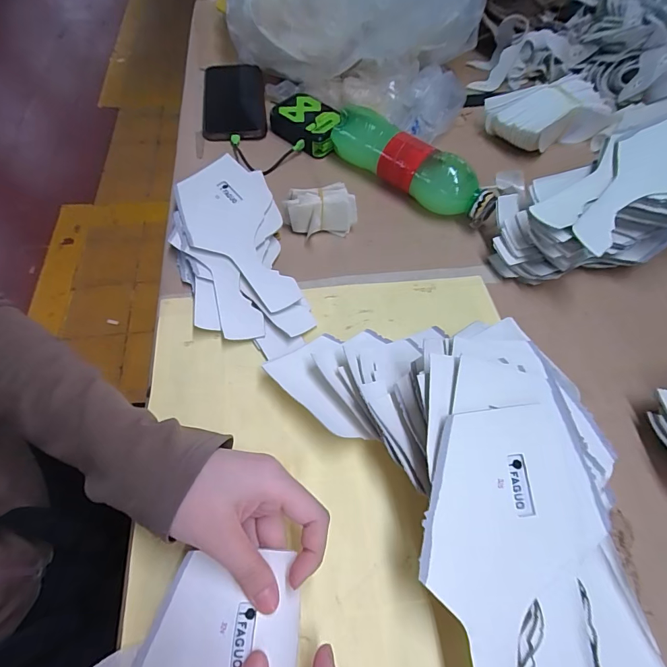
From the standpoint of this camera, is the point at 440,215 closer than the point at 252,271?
No

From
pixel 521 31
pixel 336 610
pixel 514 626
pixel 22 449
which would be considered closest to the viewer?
pixel 514 626

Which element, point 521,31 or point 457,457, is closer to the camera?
point 457,457

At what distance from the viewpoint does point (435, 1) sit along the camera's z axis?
1.363ft

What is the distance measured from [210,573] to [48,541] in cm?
19.2

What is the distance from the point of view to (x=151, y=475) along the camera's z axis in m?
0.229

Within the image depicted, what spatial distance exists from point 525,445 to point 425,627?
0.427ft

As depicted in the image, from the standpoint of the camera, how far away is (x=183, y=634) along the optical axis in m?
0.227

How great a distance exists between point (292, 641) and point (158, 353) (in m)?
0.234

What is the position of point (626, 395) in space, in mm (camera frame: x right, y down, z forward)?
(253, 54, 336)

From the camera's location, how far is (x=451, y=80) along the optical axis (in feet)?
1.620

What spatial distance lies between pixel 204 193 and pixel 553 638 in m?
0.445

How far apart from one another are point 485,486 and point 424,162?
0.333m

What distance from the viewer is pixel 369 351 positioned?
1.074ft

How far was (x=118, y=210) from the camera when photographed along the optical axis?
1.327 m

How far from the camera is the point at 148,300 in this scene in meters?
1.216

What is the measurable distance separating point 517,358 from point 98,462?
0.279 m

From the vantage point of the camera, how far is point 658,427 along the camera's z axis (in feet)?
0.983

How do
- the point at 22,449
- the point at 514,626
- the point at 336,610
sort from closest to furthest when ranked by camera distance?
the point at 514,626, the point at 336,610, the point at 22,449

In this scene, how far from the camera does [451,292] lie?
0.388 meters

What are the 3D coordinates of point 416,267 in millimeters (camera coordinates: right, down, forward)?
(87, -68, 405)

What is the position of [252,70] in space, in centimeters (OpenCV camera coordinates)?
(-11.6, -37.8, 55.9)
